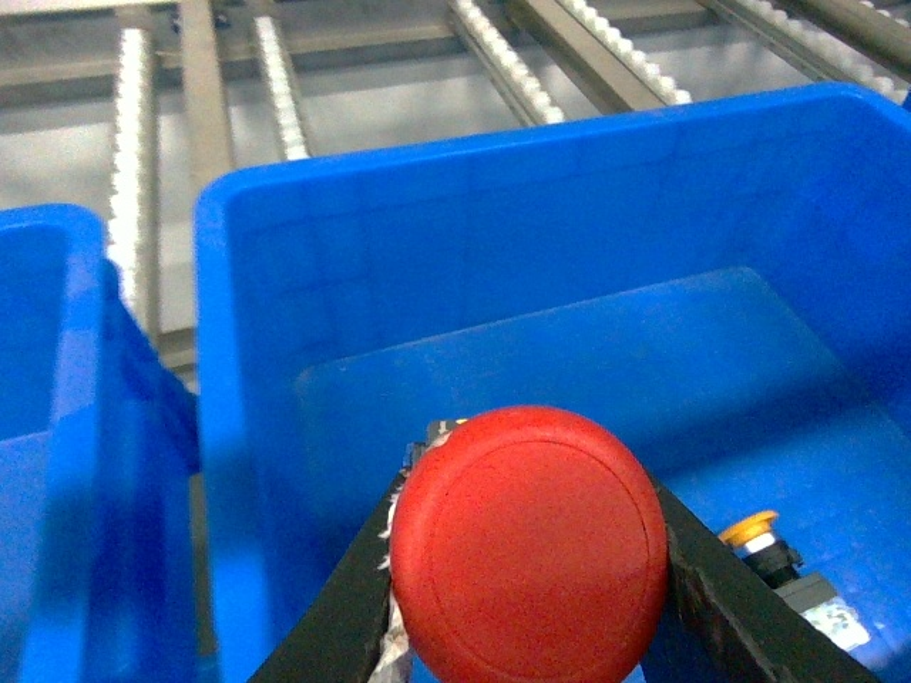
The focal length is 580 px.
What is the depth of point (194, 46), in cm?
67.5
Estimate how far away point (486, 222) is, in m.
0.349
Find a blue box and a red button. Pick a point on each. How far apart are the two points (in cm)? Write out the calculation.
Blue box: pixel (719, 245), depth ≈ 45.7 cm
Red button: pixel (530, 541), depth ≈ 7.1 cm
Gap across the image ≈ 22.5 cm
Depth gap = 45.7 - 7.1 = 38.6 cm
Distance = sqrt(gap across the image^2 + depth gap^2) = sqrt(22.5^2 + 38.6^2) = 44.7 cm
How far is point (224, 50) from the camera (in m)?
0.756
